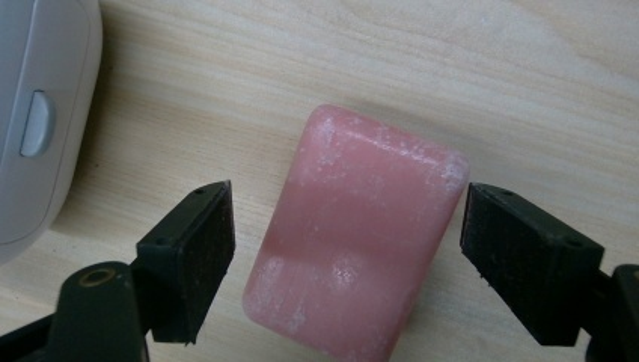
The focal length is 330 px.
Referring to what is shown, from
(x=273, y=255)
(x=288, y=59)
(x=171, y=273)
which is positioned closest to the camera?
(x=171, y=273)

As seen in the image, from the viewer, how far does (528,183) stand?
4.63 inches

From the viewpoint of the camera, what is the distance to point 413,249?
97mm

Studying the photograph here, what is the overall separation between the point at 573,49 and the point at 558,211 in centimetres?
5.7

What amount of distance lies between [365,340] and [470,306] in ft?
0.159

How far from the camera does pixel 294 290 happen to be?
0.336 ft

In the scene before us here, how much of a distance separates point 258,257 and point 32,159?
7.5 cm

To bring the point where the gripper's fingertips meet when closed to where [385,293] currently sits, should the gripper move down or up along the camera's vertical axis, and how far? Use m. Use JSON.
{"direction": "down", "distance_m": 0.027}

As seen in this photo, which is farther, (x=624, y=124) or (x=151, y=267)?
(x=624, y=124)

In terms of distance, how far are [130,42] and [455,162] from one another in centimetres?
13.9

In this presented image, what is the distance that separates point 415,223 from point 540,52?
0.260 feet

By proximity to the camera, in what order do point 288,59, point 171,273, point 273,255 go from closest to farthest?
point 171,273, point 273,255, point 288,59

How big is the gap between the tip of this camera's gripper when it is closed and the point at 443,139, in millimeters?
44

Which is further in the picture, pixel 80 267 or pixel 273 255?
pixel 80 267

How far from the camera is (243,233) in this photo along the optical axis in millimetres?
135

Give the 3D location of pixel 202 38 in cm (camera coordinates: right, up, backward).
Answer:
(-4.8, 5.8, -13.4)

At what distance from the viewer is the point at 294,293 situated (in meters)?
0.103

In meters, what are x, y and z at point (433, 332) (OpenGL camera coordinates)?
(0.044, -0.058, -0.125)

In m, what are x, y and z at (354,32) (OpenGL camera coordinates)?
(0.014, 0.057, -0.125)

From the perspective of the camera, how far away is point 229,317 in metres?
0.137

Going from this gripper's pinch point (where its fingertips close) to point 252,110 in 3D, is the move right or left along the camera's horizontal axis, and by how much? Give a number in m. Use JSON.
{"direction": "left", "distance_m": 0.036}

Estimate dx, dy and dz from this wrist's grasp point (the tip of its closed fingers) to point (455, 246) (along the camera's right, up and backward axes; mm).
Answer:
(43, -18, -10)

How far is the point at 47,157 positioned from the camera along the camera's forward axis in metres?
0.103

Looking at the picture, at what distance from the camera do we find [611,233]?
0.375ft

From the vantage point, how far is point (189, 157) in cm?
13.7

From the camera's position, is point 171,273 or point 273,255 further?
point 273,255
